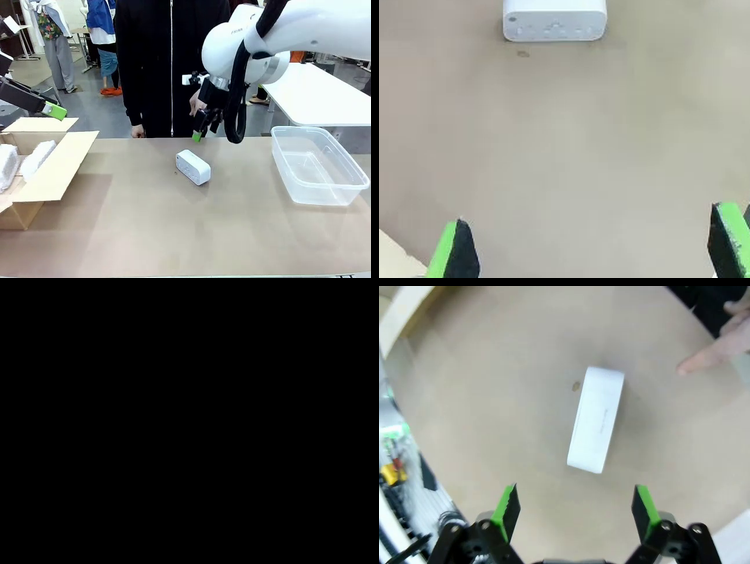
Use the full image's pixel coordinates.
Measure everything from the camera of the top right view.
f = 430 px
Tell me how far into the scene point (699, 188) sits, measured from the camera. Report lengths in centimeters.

52.3 centimeters

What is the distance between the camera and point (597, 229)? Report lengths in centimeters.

49.6 centimeters

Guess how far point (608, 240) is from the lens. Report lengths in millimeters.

492 millimeters

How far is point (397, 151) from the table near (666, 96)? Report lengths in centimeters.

35.5 centimeters

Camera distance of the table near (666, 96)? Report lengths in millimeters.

568 millimeters

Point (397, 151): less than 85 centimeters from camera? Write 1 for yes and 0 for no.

1

